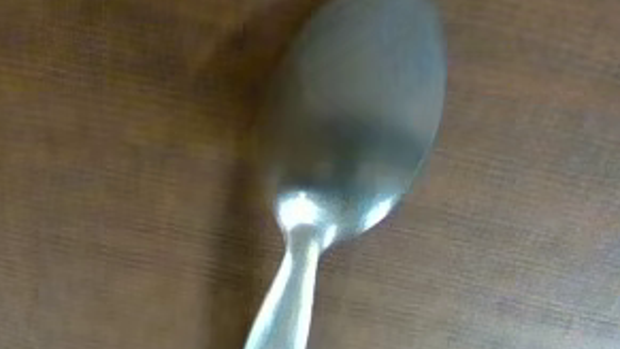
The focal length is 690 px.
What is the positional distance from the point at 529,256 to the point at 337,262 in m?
0.04

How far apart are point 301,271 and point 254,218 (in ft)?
0.05

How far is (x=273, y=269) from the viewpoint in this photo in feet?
0.45

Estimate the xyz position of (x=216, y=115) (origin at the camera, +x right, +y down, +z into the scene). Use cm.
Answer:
(-1.8, -1.1, 12.7)

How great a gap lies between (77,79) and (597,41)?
9.1 centimetres

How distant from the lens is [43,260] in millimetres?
132

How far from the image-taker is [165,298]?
13.6cm

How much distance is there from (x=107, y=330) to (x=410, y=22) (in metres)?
0.08

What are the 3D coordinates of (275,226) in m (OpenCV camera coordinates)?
(-0.007, 0.010, 0.134)

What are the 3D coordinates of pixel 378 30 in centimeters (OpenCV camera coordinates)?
(1.1, -2.4, 12.2)

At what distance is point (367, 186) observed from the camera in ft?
0.41

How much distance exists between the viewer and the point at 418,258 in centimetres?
13.9

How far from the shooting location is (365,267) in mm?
138

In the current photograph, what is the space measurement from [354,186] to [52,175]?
0.06 metres

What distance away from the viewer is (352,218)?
125mm

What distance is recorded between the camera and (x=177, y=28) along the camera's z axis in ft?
0.40

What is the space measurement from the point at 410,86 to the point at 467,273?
0.131 ft

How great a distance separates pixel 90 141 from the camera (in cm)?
12.6
